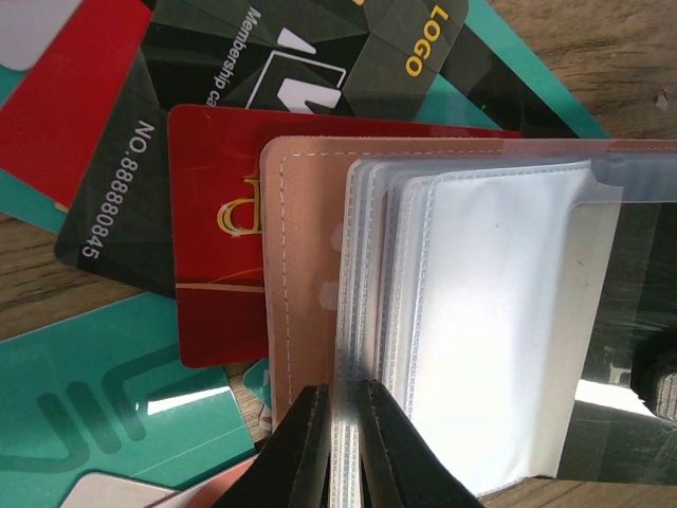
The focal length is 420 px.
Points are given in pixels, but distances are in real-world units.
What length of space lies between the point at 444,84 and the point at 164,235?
0.071 m

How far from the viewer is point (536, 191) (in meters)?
0.090

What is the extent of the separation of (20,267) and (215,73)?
0.165 ft

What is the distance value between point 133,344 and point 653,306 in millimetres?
125

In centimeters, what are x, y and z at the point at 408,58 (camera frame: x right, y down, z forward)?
(1.5, -4.4, 9.1)

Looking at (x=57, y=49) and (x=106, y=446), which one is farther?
(x=106, y=446)

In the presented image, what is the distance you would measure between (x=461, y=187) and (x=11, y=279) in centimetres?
8.7

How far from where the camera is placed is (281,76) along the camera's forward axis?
8.2cm

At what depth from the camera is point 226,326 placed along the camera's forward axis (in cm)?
9.1

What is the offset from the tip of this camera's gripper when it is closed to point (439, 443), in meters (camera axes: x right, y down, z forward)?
(0.024, 0.013, 0.011)

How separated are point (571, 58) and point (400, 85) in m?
0.053

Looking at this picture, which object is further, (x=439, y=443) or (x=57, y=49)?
(x=439, y=443)

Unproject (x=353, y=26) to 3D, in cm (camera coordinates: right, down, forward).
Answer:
(0.2, -4.7, 8.4)

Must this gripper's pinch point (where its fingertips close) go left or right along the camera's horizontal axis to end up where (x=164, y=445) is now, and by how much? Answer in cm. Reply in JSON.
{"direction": "left", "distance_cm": 4.2}

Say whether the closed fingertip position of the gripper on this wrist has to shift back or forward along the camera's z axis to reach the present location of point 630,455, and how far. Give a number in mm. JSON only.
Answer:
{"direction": "forward", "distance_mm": 23}

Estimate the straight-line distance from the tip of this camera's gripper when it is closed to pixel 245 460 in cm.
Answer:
3.3

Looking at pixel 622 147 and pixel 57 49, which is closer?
pixel 57 49

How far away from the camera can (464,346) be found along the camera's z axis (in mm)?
97

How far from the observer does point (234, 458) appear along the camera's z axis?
0.105 meters

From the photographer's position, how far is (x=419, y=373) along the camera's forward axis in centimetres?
9.5

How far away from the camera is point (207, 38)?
7.5cm

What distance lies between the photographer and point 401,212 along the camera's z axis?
0.080 metres

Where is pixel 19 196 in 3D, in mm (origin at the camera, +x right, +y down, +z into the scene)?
(-57, -11, 72)

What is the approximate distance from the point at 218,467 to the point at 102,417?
0.031 m

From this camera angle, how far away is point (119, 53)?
2.78 inches
